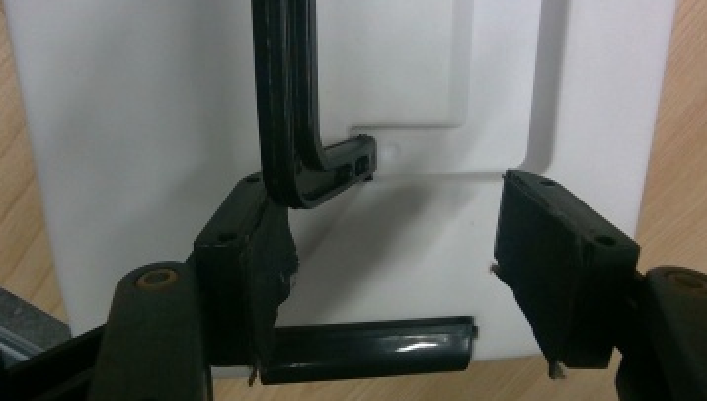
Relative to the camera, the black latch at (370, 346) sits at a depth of 13.6 cm.
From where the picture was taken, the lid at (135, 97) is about 11.4 cm away.
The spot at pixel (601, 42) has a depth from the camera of 12.0 cm.
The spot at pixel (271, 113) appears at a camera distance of 6.8 cm.
